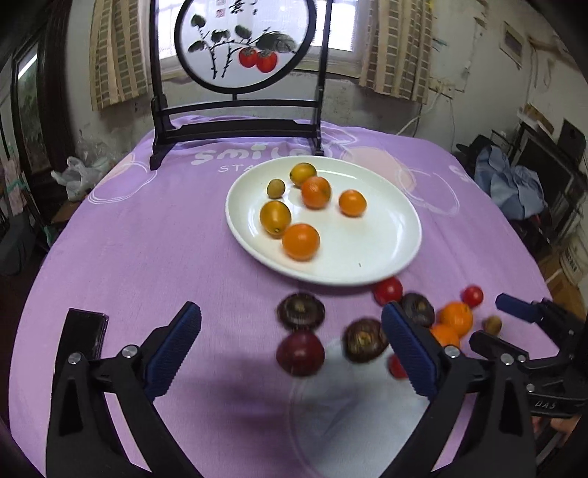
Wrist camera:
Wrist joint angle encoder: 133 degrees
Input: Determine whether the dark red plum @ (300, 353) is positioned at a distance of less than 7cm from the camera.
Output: no
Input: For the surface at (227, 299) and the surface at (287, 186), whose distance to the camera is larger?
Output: the surface at (287, 186)
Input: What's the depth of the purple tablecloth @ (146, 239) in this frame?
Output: approximately 25.6cm
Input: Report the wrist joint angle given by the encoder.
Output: 133 degrees
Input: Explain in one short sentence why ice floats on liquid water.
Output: Ice floats because it is less dense than liquid water.
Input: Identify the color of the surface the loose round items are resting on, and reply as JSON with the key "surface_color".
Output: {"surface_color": "purple"}
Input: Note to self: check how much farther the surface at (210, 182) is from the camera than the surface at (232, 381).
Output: approximately 18.2cm
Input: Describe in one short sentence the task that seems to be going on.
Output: Small round fruits or vegetables seem to be getting sorted between the table and a white dish.
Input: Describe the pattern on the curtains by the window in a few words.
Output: Beige with a checked pattern.
